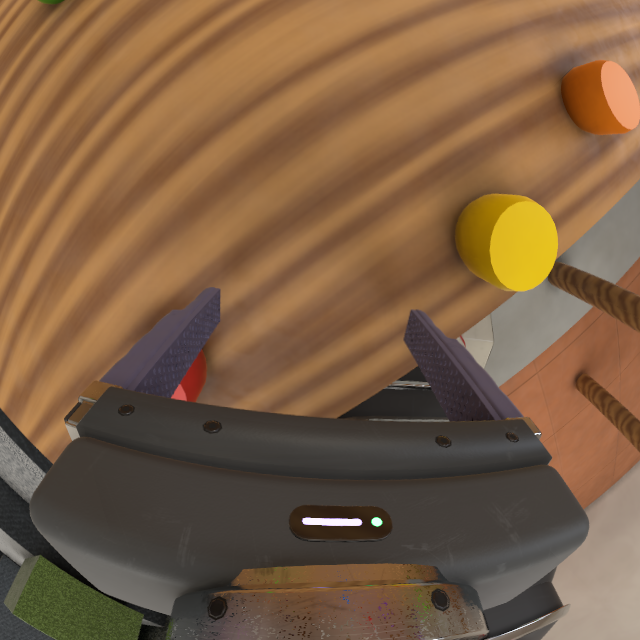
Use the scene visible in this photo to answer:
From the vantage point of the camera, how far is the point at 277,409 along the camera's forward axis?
0.275 metres

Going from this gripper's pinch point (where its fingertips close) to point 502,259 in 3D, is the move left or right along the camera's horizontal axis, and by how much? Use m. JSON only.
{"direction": "right", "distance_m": 0.120}

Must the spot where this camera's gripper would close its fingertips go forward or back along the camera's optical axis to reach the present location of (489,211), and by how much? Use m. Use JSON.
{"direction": "back", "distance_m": 0.038}

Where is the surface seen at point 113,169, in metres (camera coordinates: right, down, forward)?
(-0.164, -0.119, 0.189)

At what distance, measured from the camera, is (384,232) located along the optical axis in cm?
21.7

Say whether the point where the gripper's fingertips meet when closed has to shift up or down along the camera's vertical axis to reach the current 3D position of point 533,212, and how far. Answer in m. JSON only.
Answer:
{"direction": "up", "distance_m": 0.066}

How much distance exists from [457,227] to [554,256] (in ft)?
0.250

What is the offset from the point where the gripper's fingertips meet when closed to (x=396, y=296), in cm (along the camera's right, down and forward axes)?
(6.3, -1.5, 2.8)

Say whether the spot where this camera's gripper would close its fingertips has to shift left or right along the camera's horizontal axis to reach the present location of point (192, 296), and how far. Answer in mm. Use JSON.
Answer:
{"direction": "left", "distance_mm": 98}

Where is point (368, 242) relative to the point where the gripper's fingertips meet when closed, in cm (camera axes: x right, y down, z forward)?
(3.9, -5.3, 1.2)

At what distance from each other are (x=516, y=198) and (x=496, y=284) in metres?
0.060

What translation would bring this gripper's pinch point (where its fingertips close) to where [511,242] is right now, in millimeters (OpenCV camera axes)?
(125, -46, -40)

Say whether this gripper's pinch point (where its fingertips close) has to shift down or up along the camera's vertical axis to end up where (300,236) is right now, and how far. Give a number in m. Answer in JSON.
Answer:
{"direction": "up", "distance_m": 0.056}

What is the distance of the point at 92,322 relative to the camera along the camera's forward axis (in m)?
0.237

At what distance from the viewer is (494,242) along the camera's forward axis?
0.553 feet

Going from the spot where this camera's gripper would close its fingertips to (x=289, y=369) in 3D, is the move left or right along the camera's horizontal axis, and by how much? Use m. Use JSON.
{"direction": "left", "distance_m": 0.022}

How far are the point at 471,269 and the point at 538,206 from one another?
0.229 ft

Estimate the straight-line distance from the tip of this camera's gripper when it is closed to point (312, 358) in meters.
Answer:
0.059

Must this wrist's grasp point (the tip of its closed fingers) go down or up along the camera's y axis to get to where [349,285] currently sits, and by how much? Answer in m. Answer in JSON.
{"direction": "up", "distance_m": 0.023}

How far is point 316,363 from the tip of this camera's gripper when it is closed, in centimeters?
6.3
